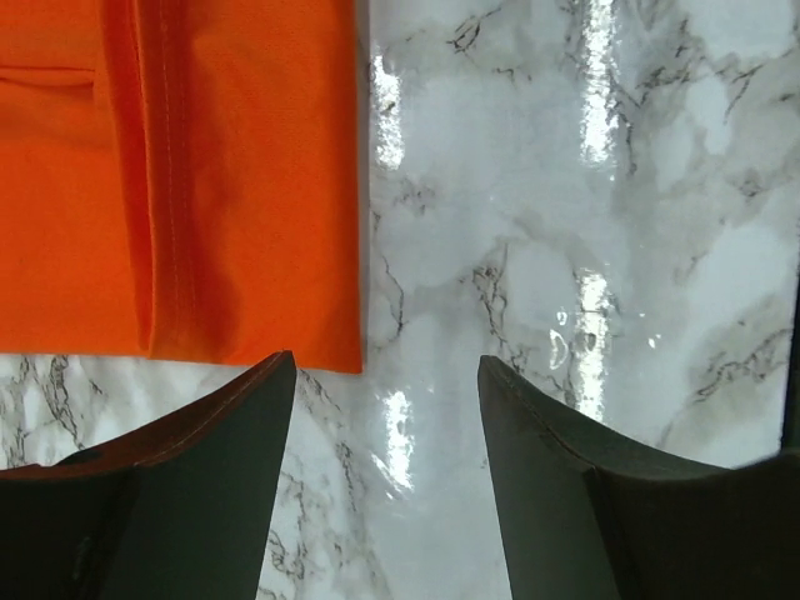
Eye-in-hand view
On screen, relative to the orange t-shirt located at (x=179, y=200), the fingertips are lower.
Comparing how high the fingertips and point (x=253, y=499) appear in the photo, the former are higher.
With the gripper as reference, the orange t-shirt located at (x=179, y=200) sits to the left.
